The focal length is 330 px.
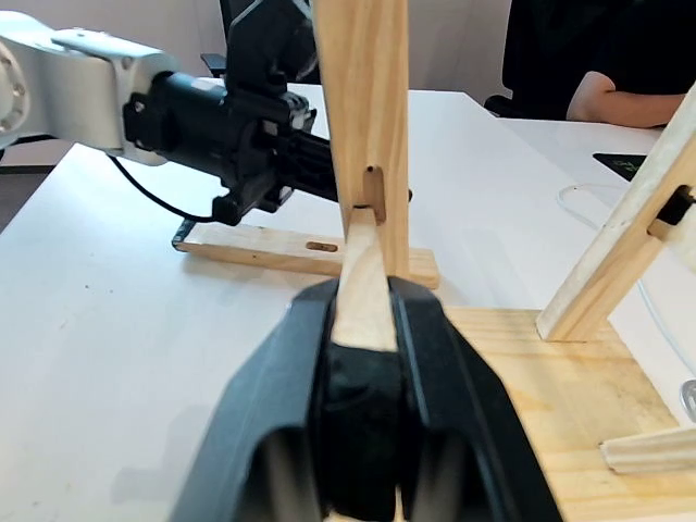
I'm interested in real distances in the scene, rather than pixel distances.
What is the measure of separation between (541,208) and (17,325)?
53.9cm

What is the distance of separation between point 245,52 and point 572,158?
0.61 m

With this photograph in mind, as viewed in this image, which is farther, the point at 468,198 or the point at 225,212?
the point at 468,198

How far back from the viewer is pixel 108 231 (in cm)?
31.0

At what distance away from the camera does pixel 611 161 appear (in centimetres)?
58.6

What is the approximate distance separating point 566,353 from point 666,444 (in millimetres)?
95

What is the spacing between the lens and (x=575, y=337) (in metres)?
0.25

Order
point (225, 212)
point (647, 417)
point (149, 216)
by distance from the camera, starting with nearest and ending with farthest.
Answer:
point (225, 212)
point (647, 417)
point (149, 216)

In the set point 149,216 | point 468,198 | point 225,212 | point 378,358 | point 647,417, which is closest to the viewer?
point 378,358

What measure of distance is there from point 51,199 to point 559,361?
0.48m

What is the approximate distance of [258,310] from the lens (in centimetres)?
26.6

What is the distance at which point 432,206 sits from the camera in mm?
409

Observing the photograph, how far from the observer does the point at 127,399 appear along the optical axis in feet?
0.67

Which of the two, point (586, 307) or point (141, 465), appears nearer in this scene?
point (141, 465)

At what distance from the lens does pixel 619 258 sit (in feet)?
0.66

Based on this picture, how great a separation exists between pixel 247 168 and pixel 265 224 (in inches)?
6.91

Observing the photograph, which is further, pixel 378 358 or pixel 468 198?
pixel 468 198

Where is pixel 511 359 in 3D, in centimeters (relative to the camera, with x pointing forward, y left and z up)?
(23.5, -11.3, -5.9)

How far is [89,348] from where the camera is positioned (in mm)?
226

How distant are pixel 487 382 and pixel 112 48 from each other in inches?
9.03

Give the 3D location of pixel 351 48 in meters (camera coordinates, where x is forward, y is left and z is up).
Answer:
(0.102, 0.000, 0.071)

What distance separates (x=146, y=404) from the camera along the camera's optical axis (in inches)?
8.08

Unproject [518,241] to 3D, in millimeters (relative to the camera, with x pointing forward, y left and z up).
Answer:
(373, -186, 39)
